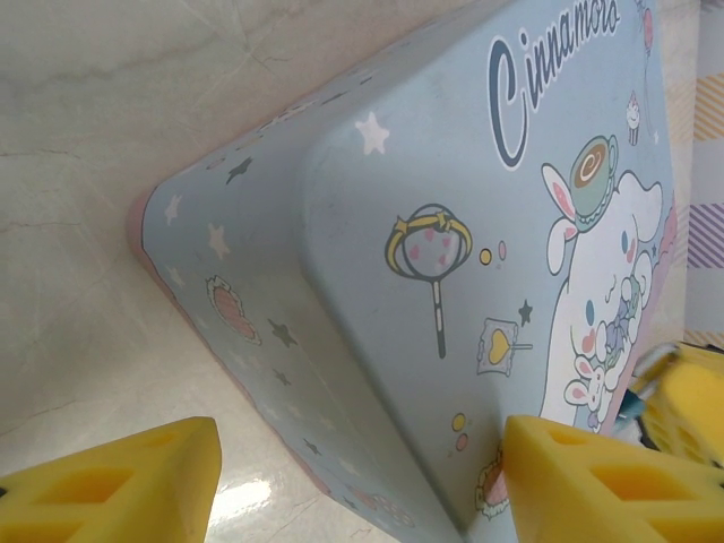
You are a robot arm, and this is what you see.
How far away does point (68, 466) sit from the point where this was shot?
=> Estimated at 6.9 centimetres.
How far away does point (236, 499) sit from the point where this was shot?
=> Estimated at 13.3 centimetres.
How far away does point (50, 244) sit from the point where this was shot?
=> Estimated at 9.8 centimetres.
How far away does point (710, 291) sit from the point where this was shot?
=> Estimated at 60.1 centimetres.
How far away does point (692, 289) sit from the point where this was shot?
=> Estimated at 61.6 centimetres.
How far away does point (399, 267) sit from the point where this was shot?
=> Estimated at 6.6 centimetres.
